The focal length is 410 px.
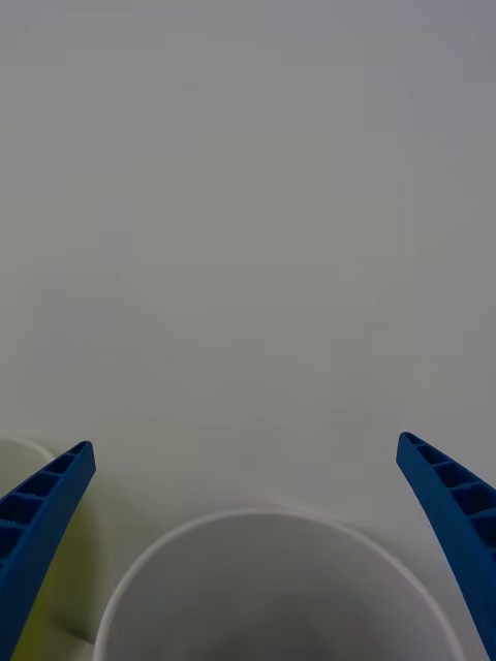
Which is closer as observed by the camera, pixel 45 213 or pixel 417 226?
pixel 417 226

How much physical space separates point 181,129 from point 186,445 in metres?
0.267

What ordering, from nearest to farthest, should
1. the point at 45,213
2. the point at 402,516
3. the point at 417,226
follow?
the point at 417,226 < the point at 402,516 < the point at 45,213

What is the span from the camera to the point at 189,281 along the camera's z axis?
341 mm

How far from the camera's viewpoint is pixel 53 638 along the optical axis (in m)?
0.427

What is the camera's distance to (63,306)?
38.6cm

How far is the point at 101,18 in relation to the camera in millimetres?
341

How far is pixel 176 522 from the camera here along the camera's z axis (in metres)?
0.376

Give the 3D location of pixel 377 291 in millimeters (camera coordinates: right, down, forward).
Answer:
(93, -28, 287)

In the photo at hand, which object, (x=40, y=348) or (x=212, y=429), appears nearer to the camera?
(x=212, y=429)

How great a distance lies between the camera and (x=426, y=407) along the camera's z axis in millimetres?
286

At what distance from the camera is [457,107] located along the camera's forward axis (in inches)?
10.39

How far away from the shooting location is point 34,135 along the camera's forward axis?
1.230ft

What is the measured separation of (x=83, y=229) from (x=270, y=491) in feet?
0.936

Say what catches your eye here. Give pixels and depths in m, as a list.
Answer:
- gray bin (273, 593): 0.329 m

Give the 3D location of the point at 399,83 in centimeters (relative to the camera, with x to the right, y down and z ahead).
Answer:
(10.4, -17.0, 27.4)

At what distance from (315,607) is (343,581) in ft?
0.122

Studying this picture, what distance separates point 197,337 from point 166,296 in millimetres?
44
